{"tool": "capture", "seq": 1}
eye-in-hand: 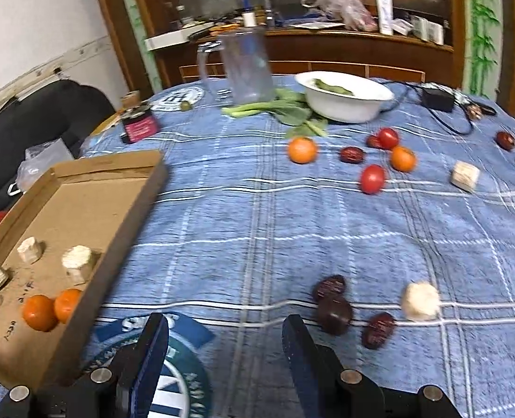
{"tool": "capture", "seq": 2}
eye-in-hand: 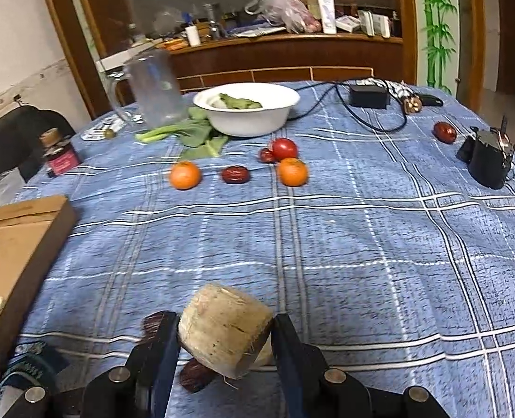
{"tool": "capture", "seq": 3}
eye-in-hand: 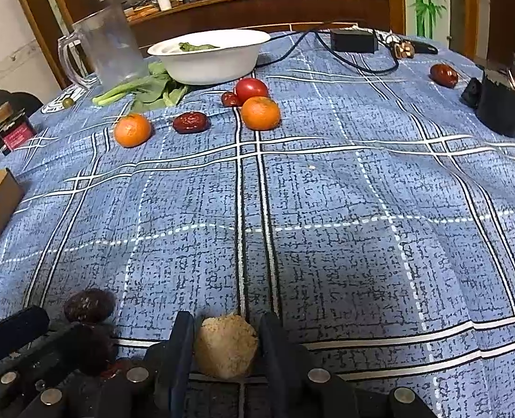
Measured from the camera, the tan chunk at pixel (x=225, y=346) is 101 millimeters away.
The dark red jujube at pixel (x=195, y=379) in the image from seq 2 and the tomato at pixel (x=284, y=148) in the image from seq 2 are 264 millimeters apart.
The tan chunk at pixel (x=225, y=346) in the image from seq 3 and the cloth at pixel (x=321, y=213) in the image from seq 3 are 97 millimeters apart.
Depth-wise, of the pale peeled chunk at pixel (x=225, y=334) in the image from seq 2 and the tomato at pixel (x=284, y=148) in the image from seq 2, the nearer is the pale peeled chunk.
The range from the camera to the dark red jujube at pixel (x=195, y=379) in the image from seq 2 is 151 millimeters.
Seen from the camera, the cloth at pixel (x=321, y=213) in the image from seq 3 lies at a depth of 167 millimeters.
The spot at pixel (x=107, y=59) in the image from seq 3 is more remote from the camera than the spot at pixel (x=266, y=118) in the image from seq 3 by 116 millimeters.
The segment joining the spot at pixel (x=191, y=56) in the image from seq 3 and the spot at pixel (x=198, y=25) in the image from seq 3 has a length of 671 millimeters.
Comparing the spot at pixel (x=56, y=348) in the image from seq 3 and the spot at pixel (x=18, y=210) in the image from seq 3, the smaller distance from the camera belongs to the spot at pixel (x=56, y=348) in the image from seq 3.
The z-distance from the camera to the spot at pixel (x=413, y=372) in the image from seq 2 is 144 millimeters.
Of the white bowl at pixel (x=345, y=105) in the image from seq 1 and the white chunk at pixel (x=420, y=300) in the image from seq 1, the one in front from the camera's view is the white chunk.
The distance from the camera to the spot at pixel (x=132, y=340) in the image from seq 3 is 124 millimeters.
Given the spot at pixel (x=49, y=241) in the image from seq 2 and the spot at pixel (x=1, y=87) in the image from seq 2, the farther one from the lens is the spot at pixel (x=1, y=87) in the image from seq 2.
